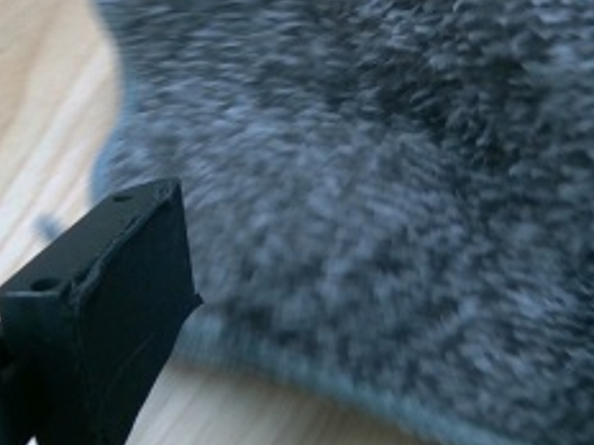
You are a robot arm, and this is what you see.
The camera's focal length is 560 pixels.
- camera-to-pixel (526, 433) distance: 9.0 cm
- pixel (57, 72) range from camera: 18.6 cm
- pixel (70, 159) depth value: 17.0 cm
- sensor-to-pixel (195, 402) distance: 13.3 cm
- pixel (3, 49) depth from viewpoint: 19.4 cm
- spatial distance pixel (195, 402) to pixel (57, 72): 11.6 cm
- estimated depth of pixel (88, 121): 17.5 cm
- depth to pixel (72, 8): 19.8 cm
